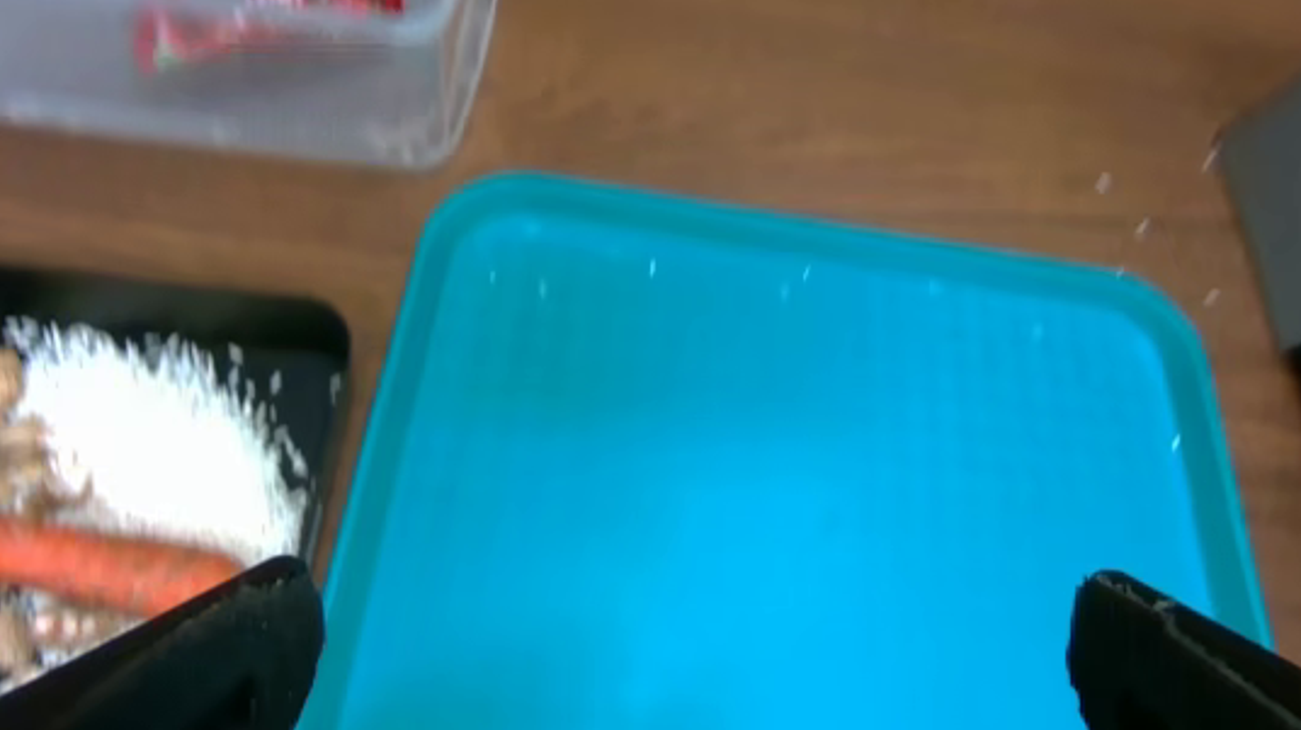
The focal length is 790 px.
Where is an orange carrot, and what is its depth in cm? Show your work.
Position in the image: (139, 575)
Edge pixels: (70, 600), (82, 531)
Size in the image = √((82 − 70)² + (600 − 531)²) = 70 px
Actual size ≈ 2.5 cm
Depth = focal length × actual size / size in the image = 790 × 2.5 / 70 = 28.2 cm
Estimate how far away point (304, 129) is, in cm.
39.6
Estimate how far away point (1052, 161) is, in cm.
48.8
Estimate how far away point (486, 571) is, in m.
0.325
